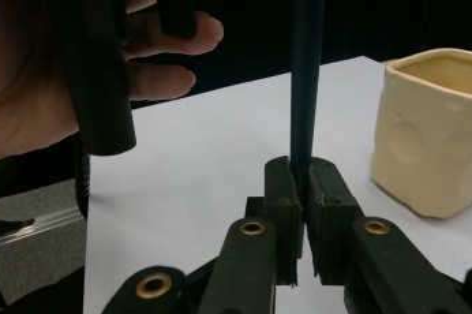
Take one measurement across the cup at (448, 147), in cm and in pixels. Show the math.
True span ≈ 13.2 cm
Edges: (433, 216), (470, 52)
Apparent span = √((470 − 433)² + (216 − 52)²) = 168 px
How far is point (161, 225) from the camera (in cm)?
25.6
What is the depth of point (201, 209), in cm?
26.9
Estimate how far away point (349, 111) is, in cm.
40.6
